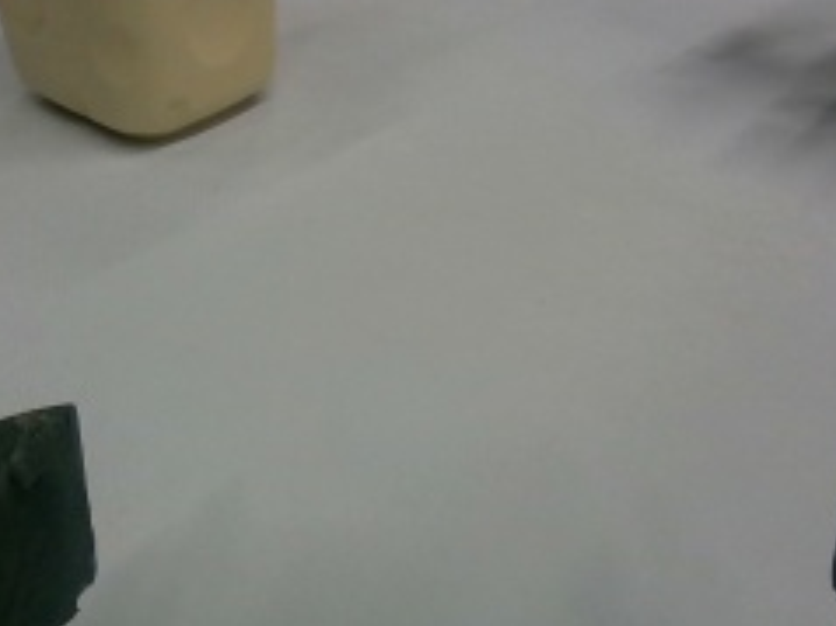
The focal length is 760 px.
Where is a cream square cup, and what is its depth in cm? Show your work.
Position in the image: (148, 57)
Edges: (15, 62), (274, 62)
Span in pixels = 274 - 15 = 259 px
Real span: about 9.6 cm
Distance from the camera = focal length * real span / span in pixels = 760 * 9.6 / 259 = 28.2 cm
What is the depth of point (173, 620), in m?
0.16
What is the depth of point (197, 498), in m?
0.18
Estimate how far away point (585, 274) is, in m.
0.25
